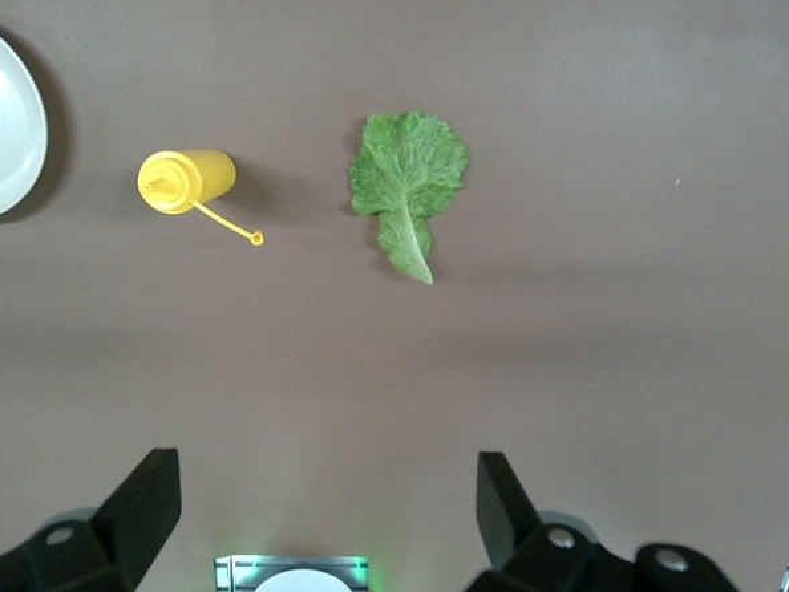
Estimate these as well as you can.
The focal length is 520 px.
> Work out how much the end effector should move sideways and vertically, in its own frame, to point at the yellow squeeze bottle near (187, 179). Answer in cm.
12.0 cm to the left / 10.6 cm up
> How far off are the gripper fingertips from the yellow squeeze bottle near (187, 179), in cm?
28.2 cm
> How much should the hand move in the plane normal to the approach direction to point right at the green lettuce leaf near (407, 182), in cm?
5.4 cm to the right / 11.3 cm up
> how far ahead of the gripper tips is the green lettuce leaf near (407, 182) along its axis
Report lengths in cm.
36.3 cm
